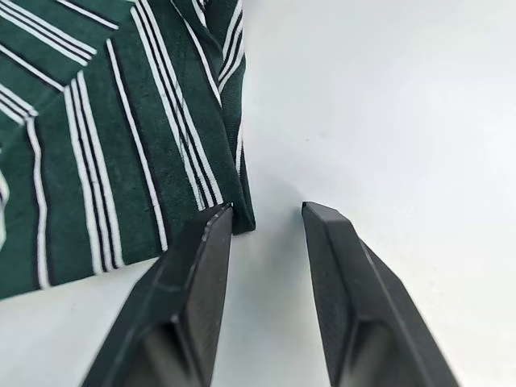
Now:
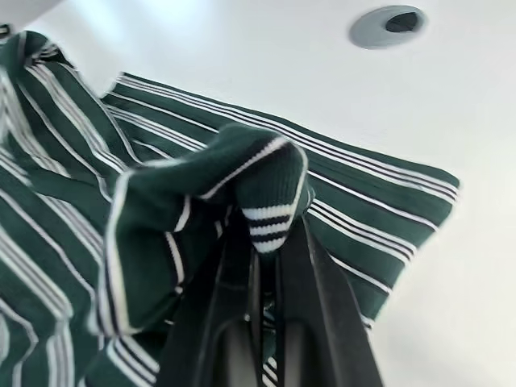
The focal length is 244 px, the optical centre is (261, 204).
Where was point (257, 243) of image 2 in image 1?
moved
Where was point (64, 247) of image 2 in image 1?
out of view
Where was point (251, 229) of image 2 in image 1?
moved
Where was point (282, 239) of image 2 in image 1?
moved
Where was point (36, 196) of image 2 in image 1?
out of view
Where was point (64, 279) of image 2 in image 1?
out of view
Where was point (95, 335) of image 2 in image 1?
out of view
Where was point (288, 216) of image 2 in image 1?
moved
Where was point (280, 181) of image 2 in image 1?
moved
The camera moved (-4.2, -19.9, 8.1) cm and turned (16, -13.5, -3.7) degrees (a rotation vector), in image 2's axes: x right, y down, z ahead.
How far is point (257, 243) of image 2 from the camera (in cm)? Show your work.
In image 1: it moved, so can't triangulate
Depth by eye ~ 6.6 cm
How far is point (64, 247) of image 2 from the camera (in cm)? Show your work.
In image 1: out of view, so can't triangulate
Depth by eye ~ 16.0 cm
